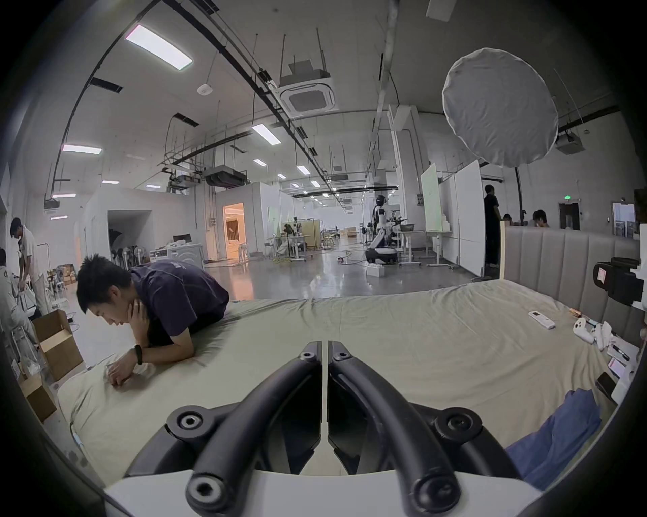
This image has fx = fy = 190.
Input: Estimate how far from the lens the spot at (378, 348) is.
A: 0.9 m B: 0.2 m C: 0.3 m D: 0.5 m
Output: D
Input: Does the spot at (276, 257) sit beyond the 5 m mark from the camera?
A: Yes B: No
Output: A
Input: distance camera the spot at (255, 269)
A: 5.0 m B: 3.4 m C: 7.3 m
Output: A
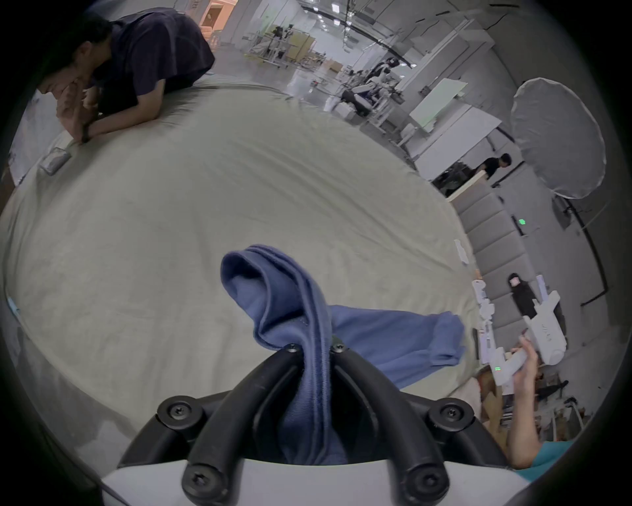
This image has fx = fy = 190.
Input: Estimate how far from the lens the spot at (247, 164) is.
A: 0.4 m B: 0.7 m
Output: A
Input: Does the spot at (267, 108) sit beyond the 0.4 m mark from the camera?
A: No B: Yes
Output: B
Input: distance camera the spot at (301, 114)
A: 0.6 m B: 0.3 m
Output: A
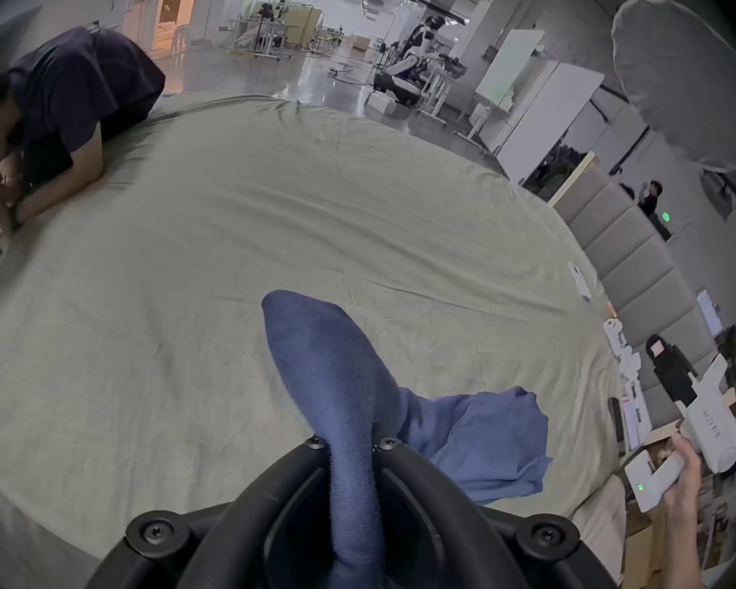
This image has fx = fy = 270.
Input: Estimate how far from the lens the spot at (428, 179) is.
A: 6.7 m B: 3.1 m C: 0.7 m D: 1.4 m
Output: C
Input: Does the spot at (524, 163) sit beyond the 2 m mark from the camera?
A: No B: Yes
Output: B
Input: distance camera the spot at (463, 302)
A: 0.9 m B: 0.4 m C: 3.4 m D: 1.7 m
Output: B
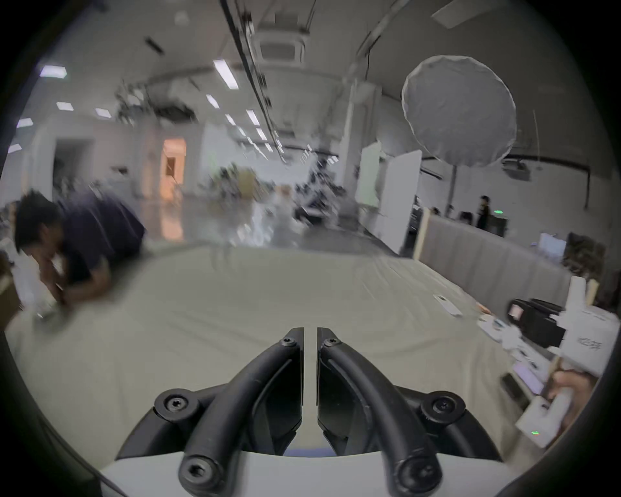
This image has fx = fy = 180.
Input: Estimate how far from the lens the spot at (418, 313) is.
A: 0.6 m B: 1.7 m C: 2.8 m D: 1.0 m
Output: A
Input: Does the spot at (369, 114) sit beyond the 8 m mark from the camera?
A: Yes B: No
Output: B
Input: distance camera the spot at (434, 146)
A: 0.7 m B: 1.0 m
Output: B
